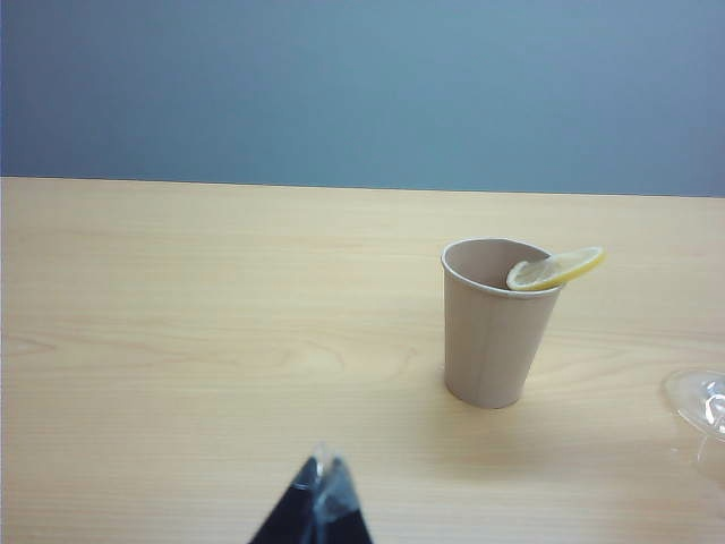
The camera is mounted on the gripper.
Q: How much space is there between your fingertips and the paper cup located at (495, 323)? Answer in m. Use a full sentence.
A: From the fingertips, the distance to the paper cup located at (495, 323) comes to 0.217 metres.
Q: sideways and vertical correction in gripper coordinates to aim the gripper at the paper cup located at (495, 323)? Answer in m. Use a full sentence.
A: The sideways and vertical offset from the gripper's axis to the paper cup located at (495, 323) is 0.079 metres to the right and 0.090 metres down.
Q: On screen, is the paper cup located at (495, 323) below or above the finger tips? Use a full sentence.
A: The paper cup located at (495, 323) appears above the finger tips in the camera image.
